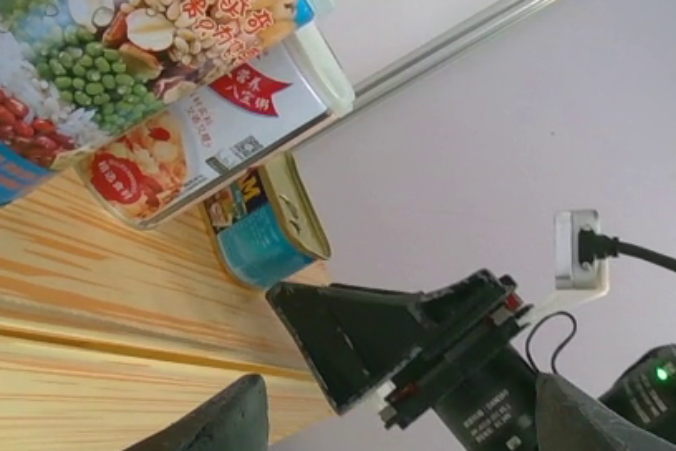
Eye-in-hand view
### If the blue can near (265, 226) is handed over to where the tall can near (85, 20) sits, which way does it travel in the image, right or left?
left

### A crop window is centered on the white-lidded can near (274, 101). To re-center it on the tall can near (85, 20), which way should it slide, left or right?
left

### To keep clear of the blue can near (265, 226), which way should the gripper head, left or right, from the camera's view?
right

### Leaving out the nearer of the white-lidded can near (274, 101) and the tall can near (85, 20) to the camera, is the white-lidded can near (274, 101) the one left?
yes

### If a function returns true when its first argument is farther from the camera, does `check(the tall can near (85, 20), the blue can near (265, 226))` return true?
no

